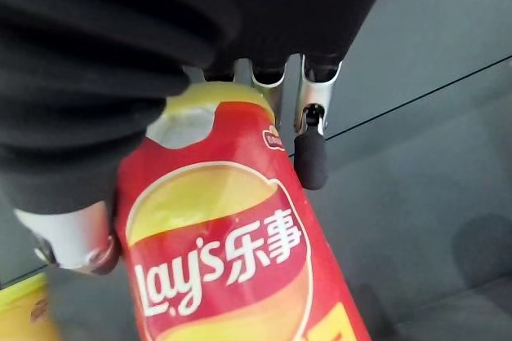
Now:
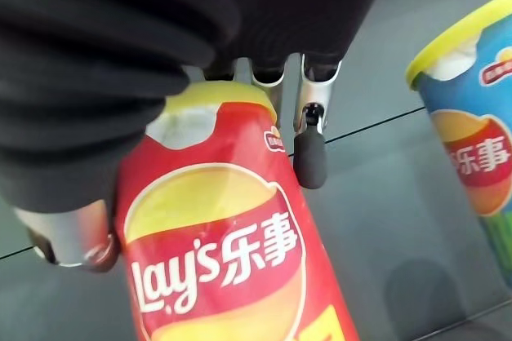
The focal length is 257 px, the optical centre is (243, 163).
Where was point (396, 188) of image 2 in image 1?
[467, 155]
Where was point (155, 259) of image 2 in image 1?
moved
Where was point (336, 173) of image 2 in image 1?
[403, 145]
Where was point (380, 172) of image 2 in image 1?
[451, 140]
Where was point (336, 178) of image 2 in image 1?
[403, 150]
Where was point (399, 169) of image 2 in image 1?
[471, 135]
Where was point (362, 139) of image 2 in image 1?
[431, 108]
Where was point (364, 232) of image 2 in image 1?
[433, 200]
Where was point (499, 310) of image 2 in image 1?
out of view
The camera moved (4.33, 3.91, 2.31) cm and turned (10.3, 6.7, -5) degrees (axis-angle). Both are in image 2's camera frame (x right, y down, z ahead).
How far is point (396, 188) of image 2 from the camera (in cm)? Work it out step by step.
In image 1: (467, 155)
Lens distortion: small
With the camera's turn undone = (467, 155) rotated by (-10.3, -6.7, 5) degrees = (420, 217)
Disparity in y = 217 - 188 = 29 px
Pixels from centre = 217 - 163 = 54 px
Depth = (focal length · move down - pixels from centre · move ahead) / disparity = (257 · 3.91 - 54 · 2.31) / 29 = (1004.87 - 124.74) / 29 = 880.13 / 29 = 30.3 cm
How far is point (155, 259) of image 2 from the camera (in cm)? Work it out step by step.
In image 1: it moved, so can't triangulate
Depth by eye ≈ 7.6 cm
